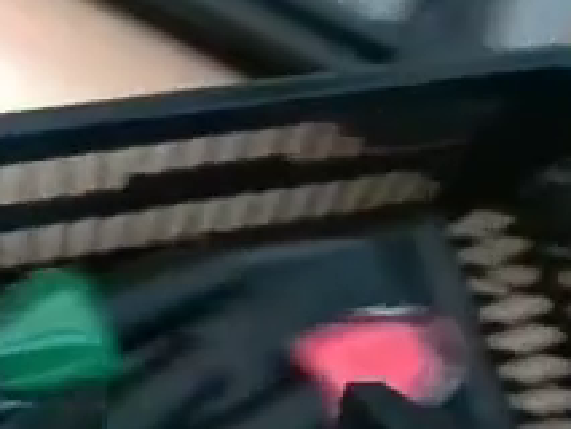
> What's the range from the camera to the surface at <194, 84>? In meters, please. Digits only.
0.220
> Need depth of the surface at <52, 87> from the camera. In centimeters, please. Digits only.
20.8
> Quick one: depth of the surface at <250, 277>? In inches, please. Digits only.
7.5
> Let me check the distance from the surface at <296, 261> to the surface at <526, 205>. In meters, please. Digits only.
0.050
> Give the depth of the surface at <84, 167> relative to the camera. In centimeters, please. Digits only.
15.3
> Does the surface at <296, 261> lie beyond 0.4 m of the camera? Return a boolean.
false
